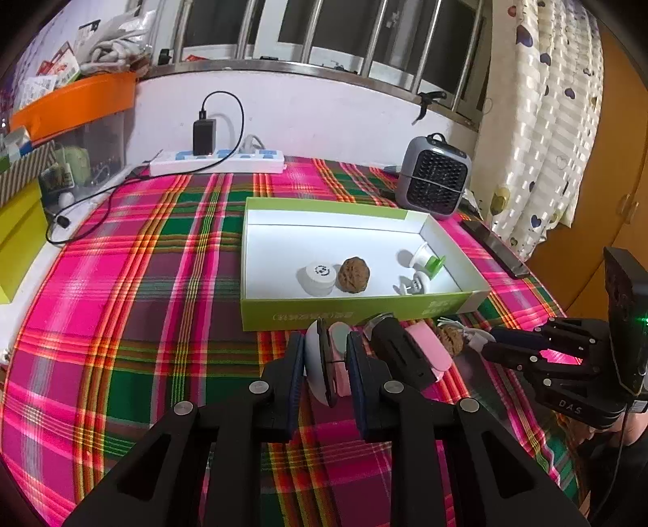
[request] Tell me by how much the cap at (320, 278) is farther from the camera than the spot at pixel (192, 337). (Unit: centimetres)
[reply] Around 4.4 centimeters.
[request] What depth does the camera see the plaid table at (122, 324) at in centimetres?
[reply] Around 14.6 centimeters.
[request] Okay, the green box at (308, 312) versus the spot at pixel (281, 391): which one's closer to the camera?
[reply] The spot at pixel (281, 391).
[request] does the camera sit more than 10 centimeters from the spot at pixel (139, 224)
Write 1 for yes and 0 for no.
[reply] 1
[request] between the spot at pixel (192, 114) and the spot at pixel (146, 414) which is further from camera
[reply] The spot at pixel (192, 114).
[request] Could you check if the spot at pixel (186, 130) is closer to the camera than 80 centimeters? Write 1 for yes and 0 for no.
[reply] 1
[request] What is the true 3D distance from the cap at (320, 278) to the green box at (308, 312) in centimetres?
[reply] Around 4.1 centimeters.
